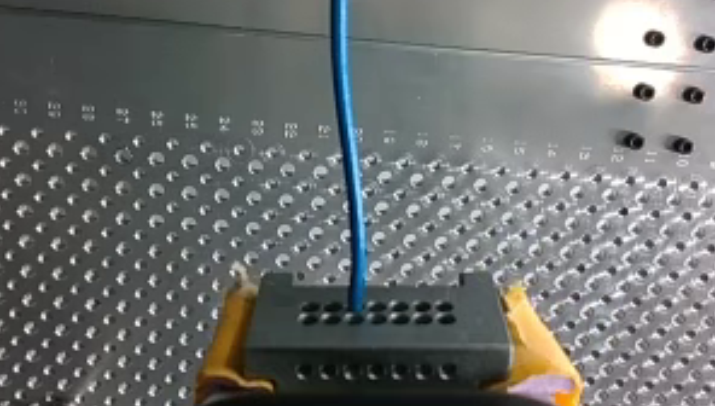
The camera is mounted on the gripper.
- What's the 3D distance the spot at <213, 216> to the spot at <515, 32>?
(A) 6.5 cm (B) 11.8 cm (C) 3.6 cm (D) 21.3 cm
- D
- Say how far the spot at <561, 1> is from the spot at <462, 124>.
(A) 17.7 cm (B) 8.9 cm
- B
- From the camera, how far is the spot at <462, 124>?
(A) 20.2 cm (B) 43.8 cm (C) 95.0 cm
- B
- Depth reading at the spot at <242, 165>?
(A) 95.1 cm (B) 9.8 cm (C) 44.5 cm (D) 20.8 cm
- C
- How distant is the spot at <30, 216> from the spot at <47, 124>?
(A) 8.6 cm (B) 6.0 cm
- B
- What depth would a depth sensor at the camera report for the spot at <515, 32>?
(A) 7.4 cm (B) 13.2 cm (C) 23.6 cm (D) 42.2 cm
- D
- Estimate the distance from the camera to the spot at <213, 216>.
(A) 73.1 cm (B) 45.5 cm (C) 17.6 cm (D) 28.3 cm
- B
